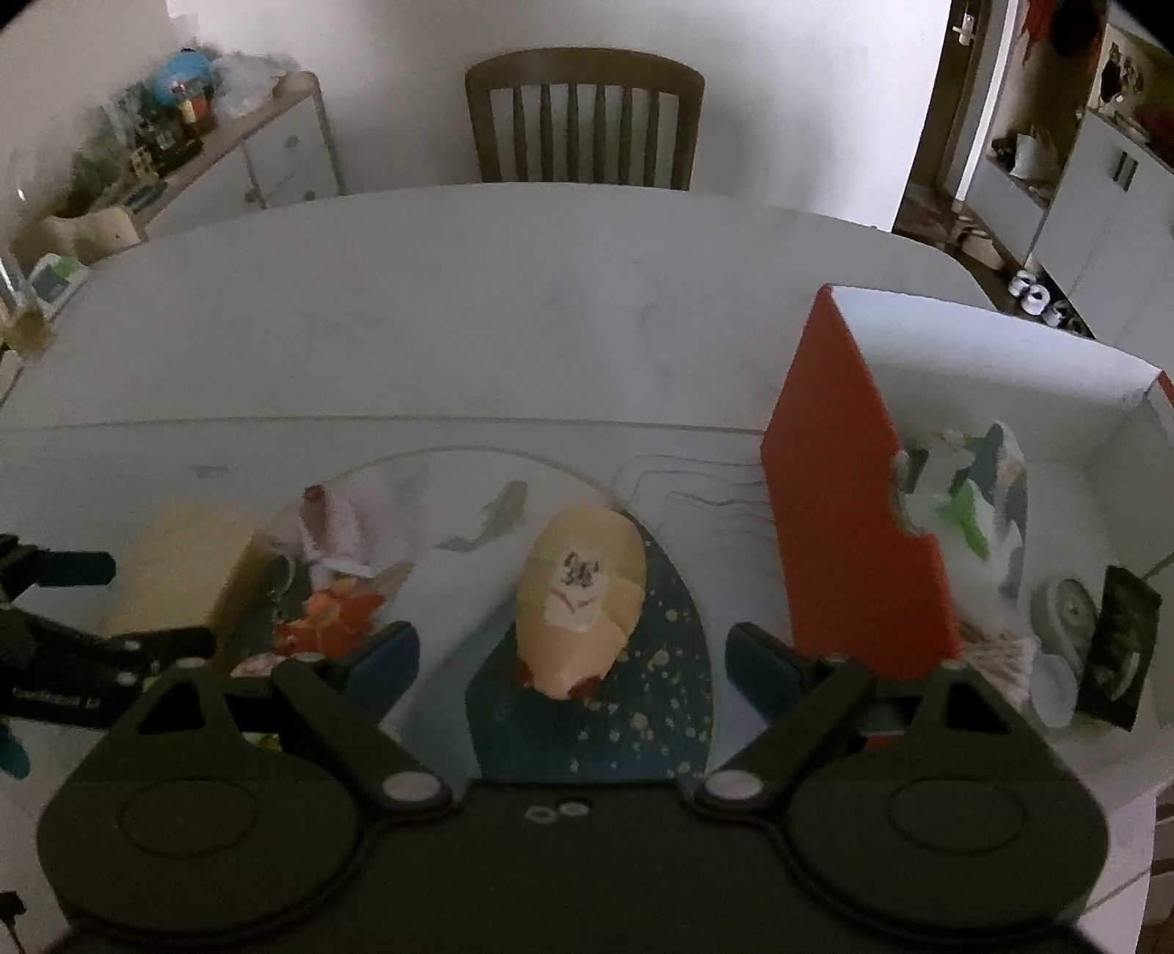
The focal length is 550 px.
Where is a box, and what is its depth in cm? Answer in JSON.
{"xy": [886, 369], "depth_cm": 22.6}
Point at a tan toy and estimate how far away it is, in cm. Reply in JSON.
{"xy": [580, 588], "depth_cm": 19.2}
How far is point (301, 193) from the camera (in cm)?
88.9
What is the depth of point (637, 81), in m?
0.788
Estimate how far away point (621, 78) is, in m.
0.794
